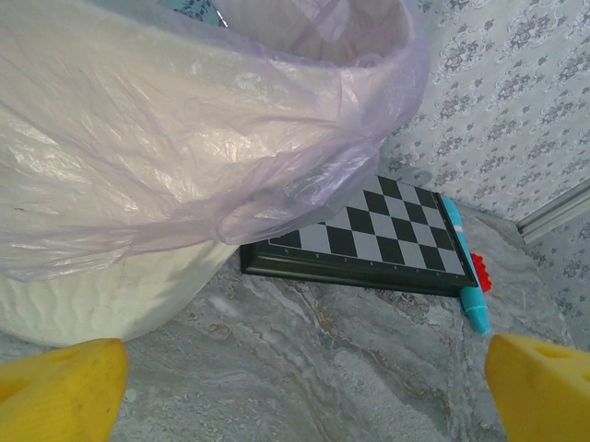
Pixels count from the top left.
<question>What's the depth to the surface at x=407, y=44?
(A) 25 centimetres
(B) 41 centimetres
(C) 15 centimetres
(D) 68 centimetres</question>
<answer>C</answer>
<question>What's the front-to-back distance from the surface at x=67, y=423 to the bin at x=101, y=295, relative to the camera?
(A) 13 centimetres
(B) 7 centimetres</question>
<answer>A</answer>
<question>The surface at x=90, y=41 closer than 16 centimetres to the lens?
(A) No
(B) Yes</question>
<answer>B</answer>
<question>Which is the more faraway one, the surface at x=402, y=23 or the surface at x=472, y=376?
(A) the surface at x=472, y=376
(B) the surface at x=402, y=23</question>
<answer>A</answer>
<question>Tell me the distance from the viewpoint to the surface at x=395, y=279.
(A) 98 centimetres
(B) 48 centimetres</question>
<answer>B</answer>
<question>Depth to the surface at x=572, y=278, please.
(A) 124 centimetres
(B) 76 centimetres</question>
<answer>B</answer>
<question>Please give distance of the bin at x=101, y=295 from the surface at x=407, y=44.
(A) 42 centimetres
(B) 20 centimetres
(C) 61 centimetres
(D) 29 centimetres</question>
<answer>B</answer>
